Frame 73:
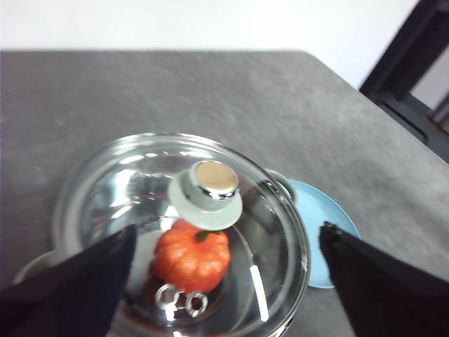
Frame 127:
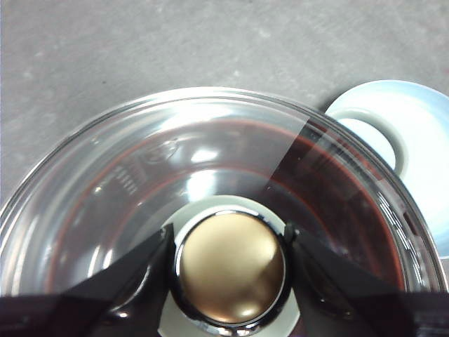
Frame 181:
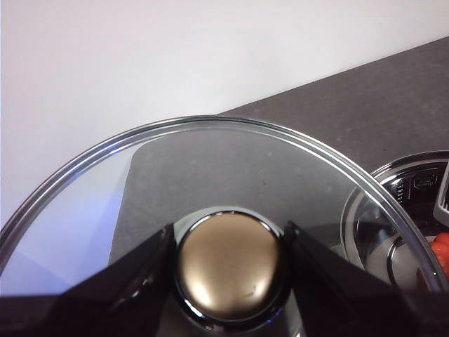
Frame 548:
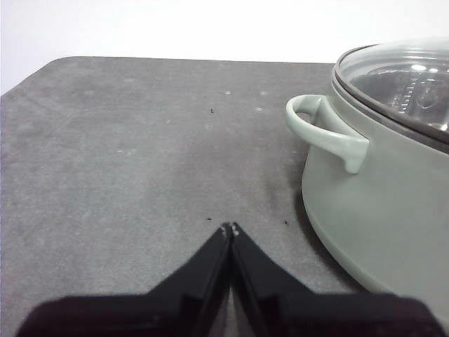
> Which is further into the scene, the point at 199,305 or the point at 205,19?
The point at 205,19
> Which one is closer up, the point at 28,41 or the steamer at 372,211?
The steamer at 372,211
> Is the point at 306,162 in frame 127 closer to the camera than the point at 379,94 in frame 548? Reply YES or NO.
YES
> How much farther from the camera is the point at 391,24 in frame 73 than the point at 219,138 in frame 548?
92.4 cm
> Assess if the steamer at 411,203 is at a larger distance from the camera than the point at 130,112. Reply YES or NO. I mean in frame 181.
NO
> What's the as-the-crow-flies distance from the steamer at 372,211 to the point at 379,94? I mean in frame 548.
15.1 cm
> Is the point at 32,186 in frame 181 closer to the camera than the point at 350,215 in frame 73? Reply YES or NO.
NO
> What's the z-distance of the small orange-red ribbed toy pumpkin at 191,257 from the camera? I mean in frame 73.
32.4 cm
